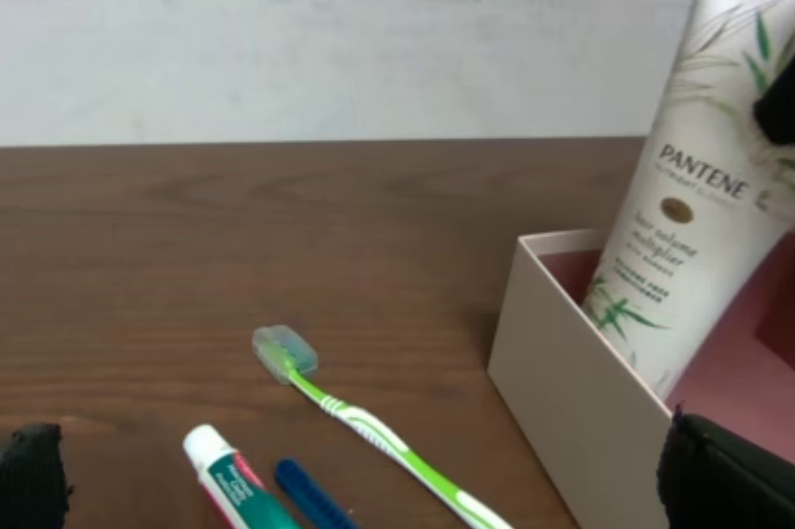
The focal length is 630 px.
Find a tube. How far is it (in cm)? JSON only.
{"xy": [233, 487], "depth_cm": 26.0}
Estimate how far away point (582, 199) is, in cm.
55.5
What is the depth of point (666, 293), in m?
0.239
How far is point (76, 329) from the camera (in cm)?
36.9
